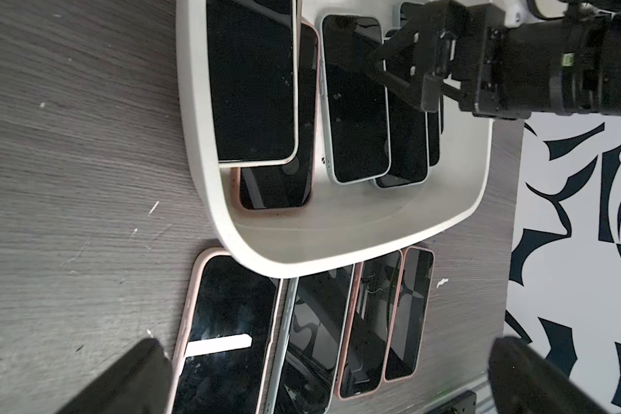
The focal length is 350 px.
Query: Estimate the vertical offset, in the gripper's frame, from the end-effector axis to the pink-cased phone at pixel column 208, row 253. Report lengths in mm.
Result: down 78 millimeters
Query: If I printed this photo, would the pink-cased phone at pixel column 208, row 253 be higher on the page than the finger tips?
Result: yes
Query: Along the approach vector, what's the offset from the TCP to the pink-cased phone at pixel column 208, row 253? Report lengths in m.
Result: ~0.133 meters
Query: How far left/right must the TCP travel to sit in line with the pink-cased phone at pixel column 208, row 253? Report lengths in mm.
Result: left 81 millimeters
